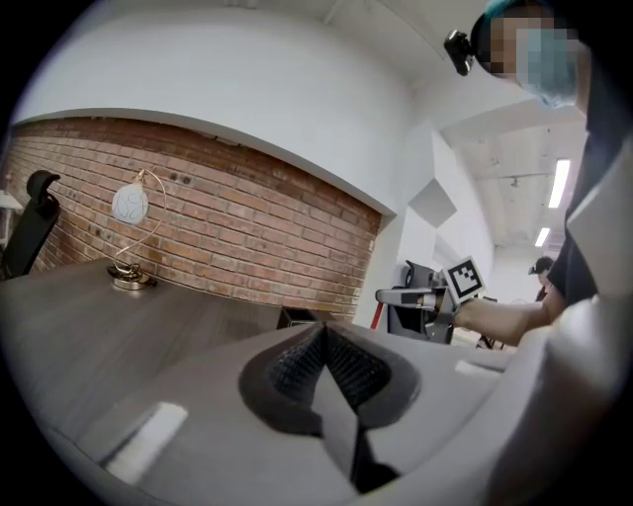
The surface at (383, 221) has a depth from the camera of 90.7 centimetres.
Depth-wise, of the surface at (321, 386) and the surface at (198, 139), the nearer is the surface at (321, 386).
Looking through the camera, the surface at (356, 140) is about 66.3 centimetres away.
From the lens, the surface at (350, 146) is about 65.0 centimetres away.
The vector from the surface at (321, 386) to the surface at (350, 146) has a length of 94.1 centimetres.
The z-distance from the camera to the surface at (242, 218) is 60.3 centimetres.
